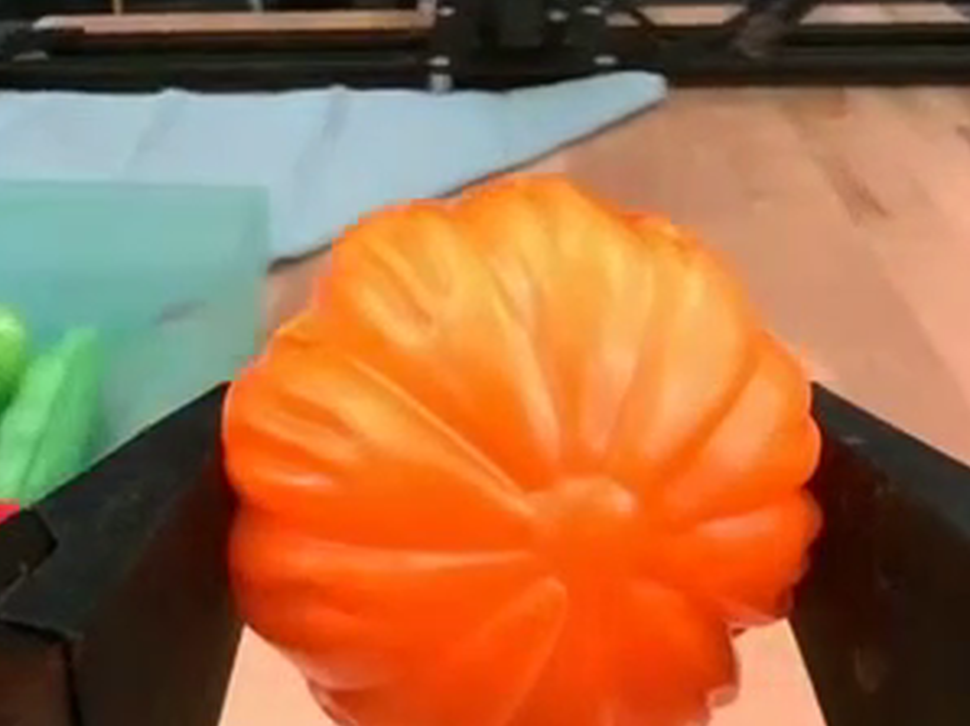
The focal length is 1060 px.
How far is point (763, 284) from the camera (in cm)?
48.8
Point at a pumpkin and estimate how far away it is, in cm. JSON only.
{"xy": [515, 480], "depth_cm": 8.2}
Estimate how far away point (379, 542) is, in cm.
8.2
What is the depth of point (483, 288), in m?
0.086
